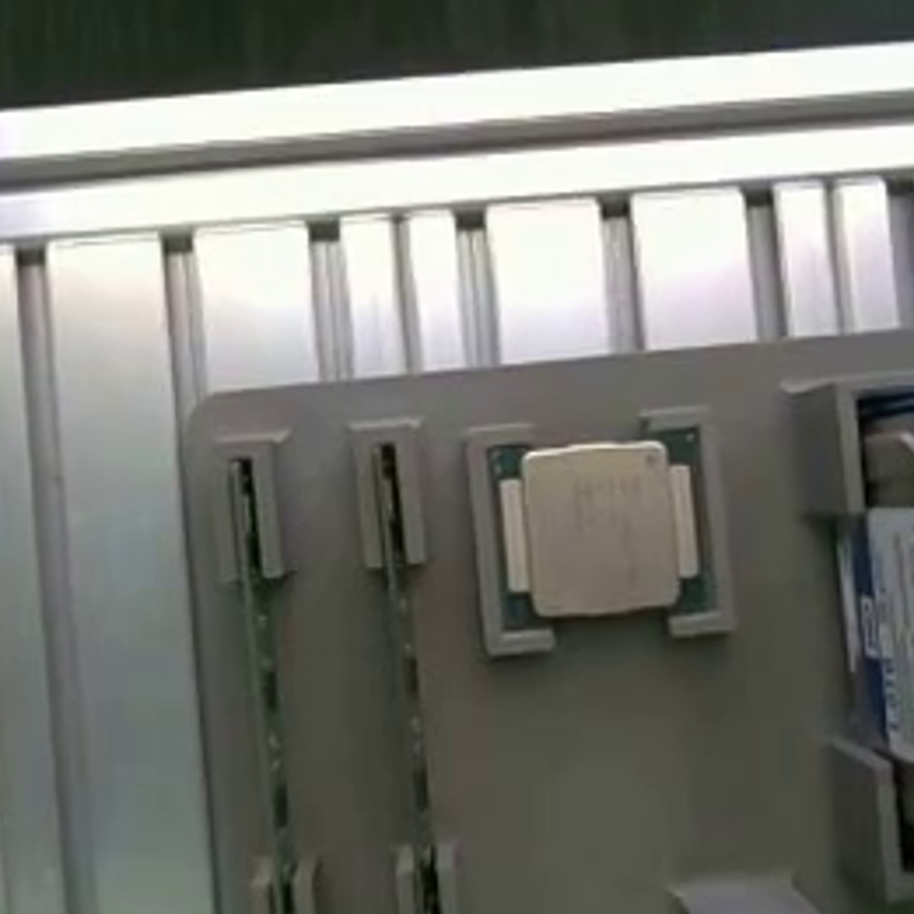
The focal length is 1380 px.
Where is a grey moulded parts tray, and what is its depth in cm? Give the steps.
Position in the image: (492, 772)
Endpoints: (210, 769), (844, 710)
Size in the image = √((844 - 210)² + (769 - 710)²) = 637 px
Physical size ≈ 16.9 cm
Distance from the camera = focal length · physical size / size in the image = 1380 · 16.9 / 637 = 36.6 cm
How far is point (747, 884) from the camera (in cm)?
36.3
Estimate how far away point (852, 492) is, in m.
0.331
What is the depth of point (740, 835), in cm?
36.5
